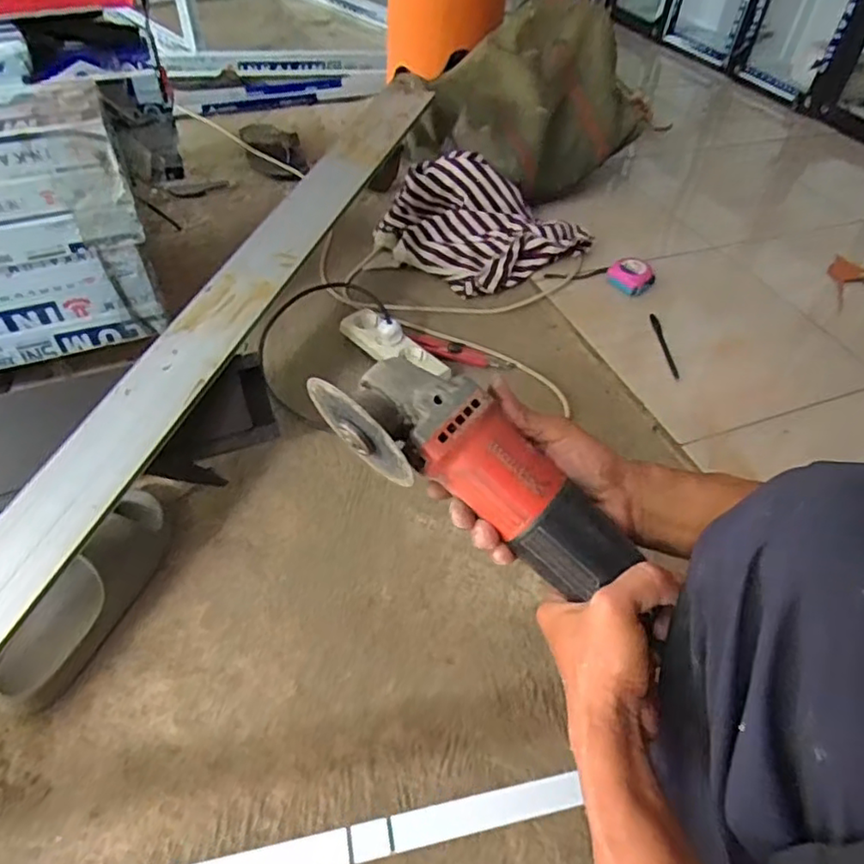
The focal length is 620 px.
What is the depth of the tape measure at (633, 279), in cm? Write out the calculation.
Edge pixels: (606, 276), (655, 276)
Physical size: about 8.4 cm
Size in the image = 655 - 606 = 49 px
Distance from the camera = focal length * physical size / size in the image = 620 * 8.4 / 49 = 106.3 cm
